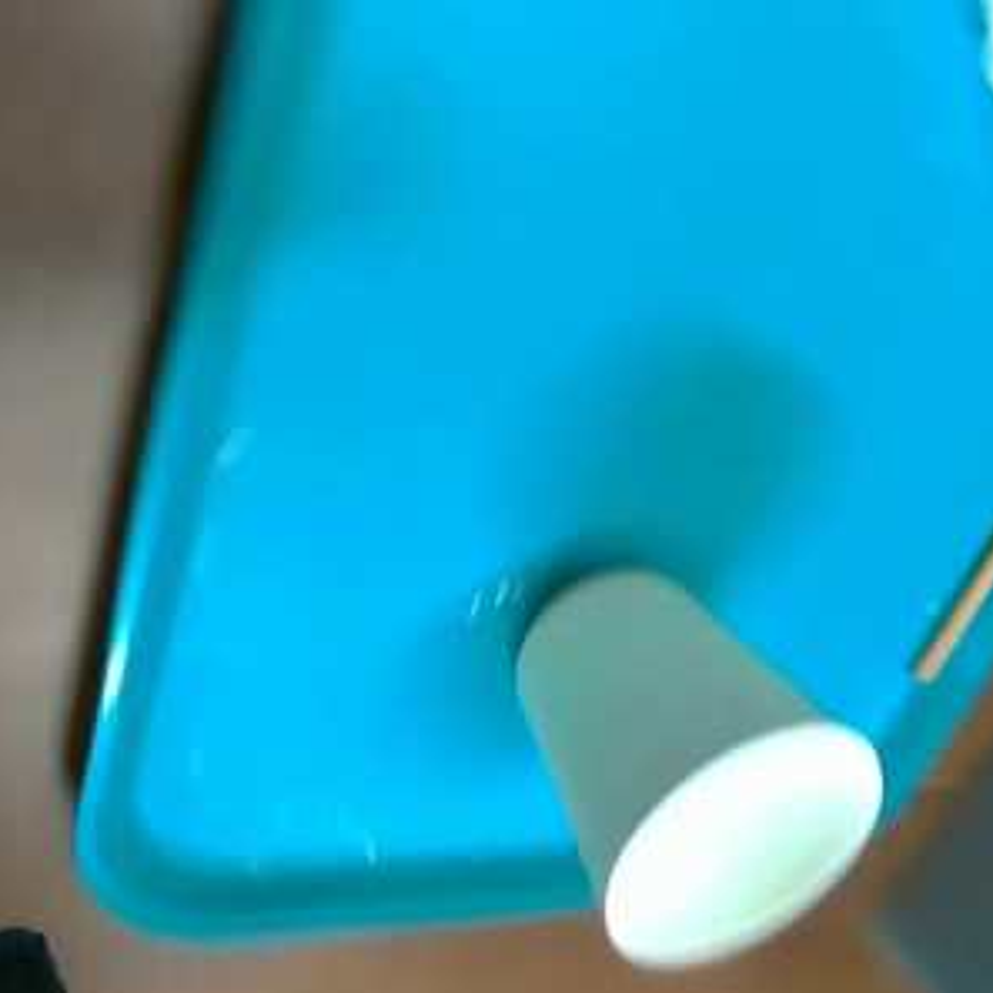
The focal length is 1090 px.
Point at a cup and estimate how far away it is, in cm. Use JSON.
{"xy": [717, 784], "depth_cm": 24.0}
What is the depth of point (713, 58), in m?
0.23
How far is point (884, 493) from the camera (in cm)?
33.7
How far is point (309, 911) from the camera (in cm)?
31.8
